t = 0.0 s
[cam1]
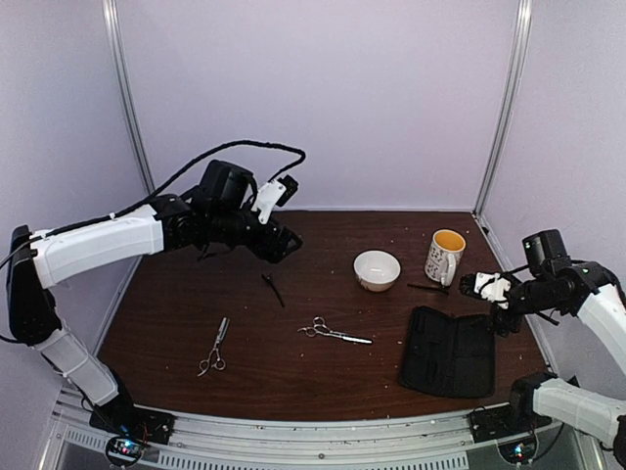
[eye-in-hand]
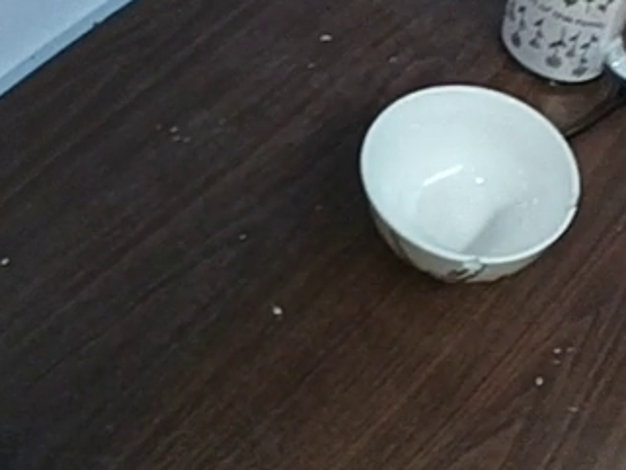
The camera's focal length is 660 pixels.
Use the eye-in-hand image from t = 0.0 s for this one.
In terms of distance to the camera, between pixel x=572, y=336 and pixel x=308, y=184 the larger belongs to pixel x=308, y=184.
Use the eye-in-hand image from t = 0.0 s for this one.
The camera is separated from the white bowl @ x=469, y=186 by thirty-eight centimetres.
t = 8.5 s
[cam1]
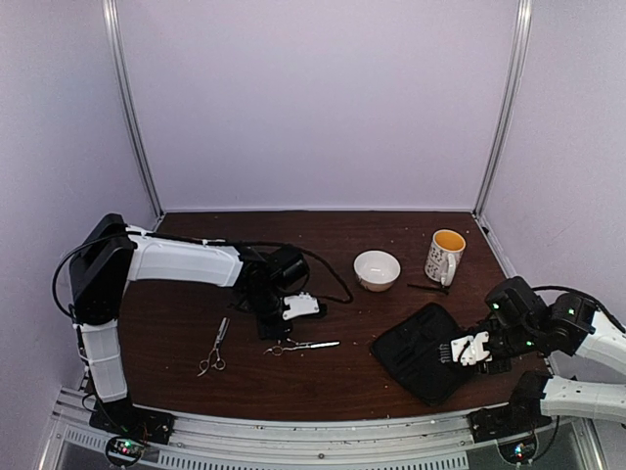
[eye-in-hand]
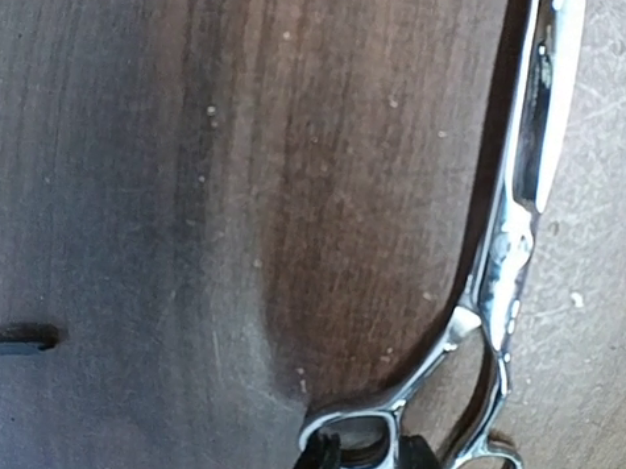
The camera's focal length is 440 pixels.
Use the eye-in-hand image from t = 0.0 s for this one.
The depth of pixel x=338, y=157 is forty-two centimetres.
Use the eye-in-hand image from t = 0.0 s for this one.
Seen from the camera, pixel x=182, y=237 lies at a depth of thirty-nine centimetres.
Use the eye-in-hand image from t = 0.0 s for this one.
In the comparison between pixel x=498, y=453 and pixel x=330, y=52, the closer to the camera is pixel x=498, y=453.
